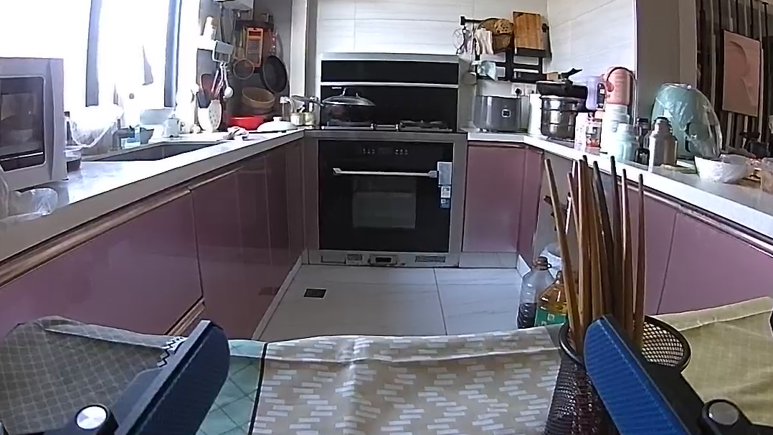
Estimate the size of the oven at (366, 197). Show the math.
Real span ≈ 86.6 cm
Endpoints: (307, 196), (463, 200)
Span in the image = √((463 − 307)² + (200 − 196)²) = 156 px
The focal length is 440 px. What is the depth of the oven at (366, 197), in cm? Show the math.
Distance = focal length × real span ÷ span in the image = 440 × 86.6 ÷ 156 = 244.3 cm
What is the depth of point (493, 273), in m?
2.465
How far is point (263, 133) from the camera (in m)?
2.116
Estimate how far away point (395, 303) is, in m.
2.086
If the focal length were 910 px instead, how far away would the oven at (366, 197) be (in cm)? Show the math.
Distance = focal length × real span ÷ span in the image = 910 × 86.6 ÷ 156 = 505.2 cm
